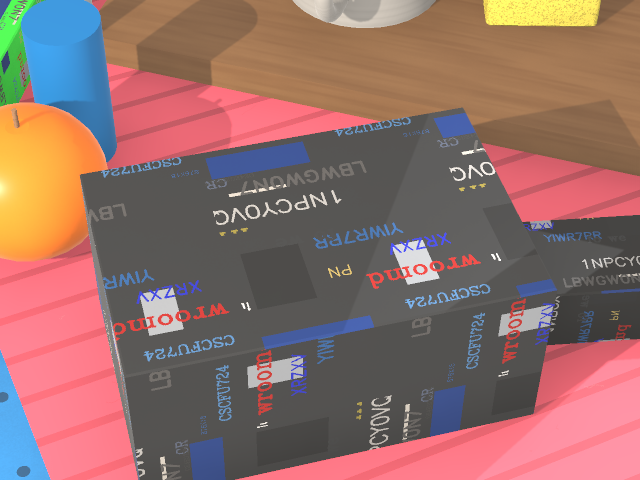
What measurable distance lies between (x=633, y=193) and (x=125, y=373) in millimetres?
313

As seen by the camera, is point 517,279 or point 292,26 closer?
point 517,279

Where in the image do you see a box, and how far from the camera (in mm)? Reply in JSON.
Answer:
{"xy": [315, 297], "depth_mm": 567}

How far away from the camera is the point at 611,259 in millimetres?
649

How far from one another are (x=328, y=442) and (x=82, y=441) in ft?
0.357

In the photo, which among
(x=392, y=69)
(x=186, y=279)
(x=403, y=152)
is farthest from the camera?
(x=392, y=69)

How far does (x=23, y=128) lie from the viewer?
65.5 centimetres

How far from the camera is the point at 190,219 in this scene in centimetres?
59.6

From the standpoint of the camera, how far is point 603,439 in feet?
2.044

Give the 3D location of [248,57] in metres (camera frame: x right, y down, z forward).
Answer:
(-0.039, -0.100, 0.777)

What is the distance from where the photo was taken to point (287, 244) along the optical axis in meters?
0.587

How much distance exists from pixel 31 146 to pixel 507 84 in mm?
263

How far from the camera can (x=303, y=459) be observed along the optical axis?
1.997ft

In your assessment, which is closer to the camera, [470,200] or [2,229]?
[470,200]

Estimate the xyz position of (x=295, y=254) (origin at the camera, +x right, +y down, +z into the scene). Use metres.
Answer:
(-0.010, 0.006, 0.583)

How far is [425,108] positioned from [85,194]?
219 millimetres

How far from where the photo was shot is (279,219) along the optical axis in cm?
59.7

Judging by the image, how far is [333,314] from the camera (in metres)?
0.561
